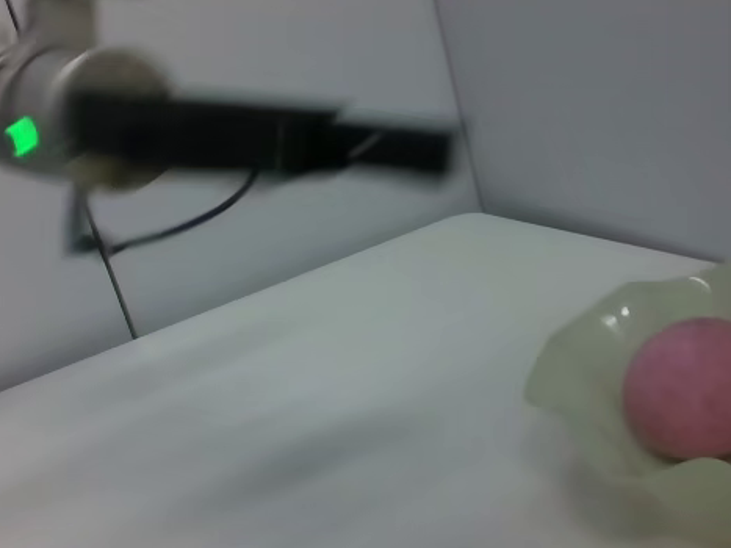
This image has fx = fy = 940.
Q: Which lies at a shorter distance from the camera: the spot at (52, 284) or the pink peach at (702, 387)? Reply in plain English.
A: Looking at the spot at (52, 284) and the pink peach at (702, 387), what sits nearer the lens is the pink peach at (702, 387).
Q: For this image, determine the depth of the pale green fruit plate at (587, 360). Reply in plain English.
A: The camera sees the pale green fruit plate at (587, 360) at a depth of 18.4 inches.
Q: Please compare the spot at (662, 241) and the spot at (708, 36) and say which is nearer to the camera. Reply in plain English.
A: From the camera's viewpoint, the closer of the spot at (662, 241) and the spot at (708, 36) is the spot at (708, 36).
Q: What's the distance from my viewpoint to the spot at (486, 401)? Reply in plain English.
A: Along the camera's viewing axis, the spot at (486, 401) is 21.7 inches out.
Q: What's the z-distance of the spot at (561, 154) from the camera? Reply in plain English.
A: From where the picture was taken, the spot at (561, 154) is about 31.5 inches away.
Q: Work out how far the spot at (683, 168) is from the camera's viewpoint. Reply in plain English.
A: The camera's distance to the spot at (683, 168) comes out to 26.2 inches.
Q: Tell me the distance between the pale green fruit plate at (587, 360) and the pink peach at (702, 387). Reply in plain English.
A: Measured point to point, the pale green fruit plate at (587, 360) and the pink peach at (702, 387) are 2.5 inches apart.
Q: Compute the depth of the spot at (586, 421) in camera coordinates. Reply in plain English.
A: Measured from the camera, the spot at (586, 421) is 16.4 inches away.
